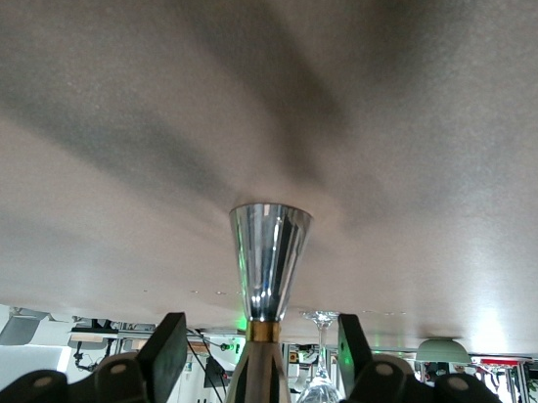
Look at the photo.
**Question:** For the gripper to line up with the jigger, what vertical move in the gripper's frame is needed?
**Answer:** 0.038 metres up

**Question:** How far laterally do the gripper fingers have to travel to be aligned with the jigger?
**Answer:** 0.003 metres to the right

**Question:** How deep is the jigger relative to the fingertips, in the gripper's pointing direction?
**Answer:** ~0.006 metres

